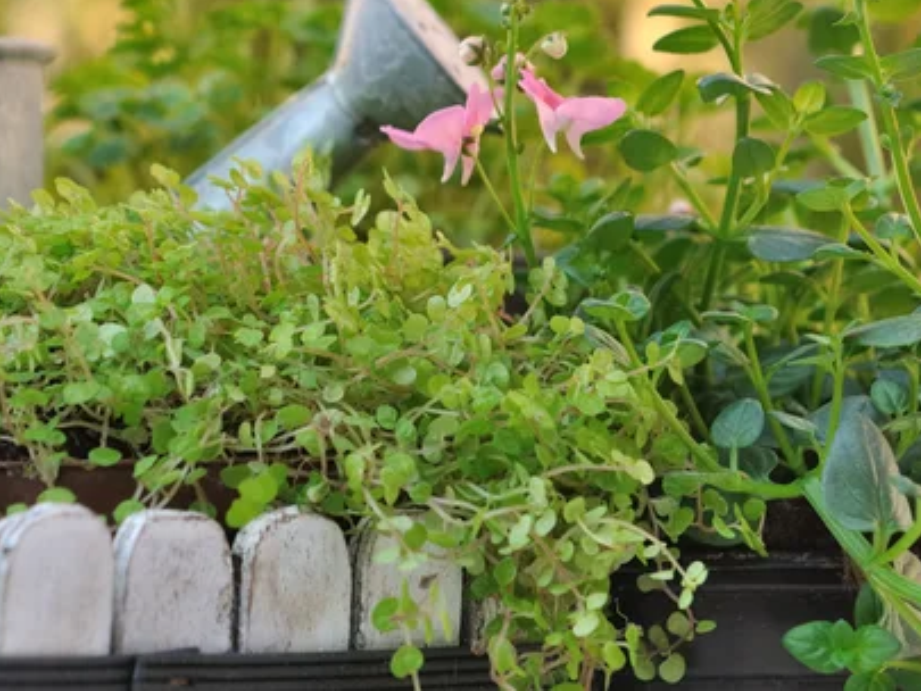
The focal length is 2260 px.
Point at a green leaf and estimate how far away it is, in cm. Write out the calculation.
Location: (863, 478)
Edges: (847, 417), (876, 528)
Apparent size = sqrt((876 - 847)^2 + (528 - 417)^2) = 115 px
Actual size ≈ 2.4 cm
Distance = focal length * actual size / apparent size = 2260 * 2.4 / 115 = 47.2 cm
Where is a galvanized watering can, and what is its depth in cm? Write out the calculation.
Location: (358, 82)
Edges: (212, 207), (437, 14)
Apparent size = sqrt((437 - 212)^2 + (207 - 14)^2) = 296 px
Actual size ≈ 8.0 cm
Distance = focal length * actual size / apparent size = 2260 * 8.0 / 296 = 61.1 cm
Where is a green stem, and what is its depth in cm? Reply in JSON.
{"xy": [719, 37], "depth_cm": 51.1}
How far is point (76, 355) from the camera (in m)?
0.481
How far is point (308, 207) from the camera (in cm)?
50.8
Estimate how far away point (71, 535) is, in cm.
44.2
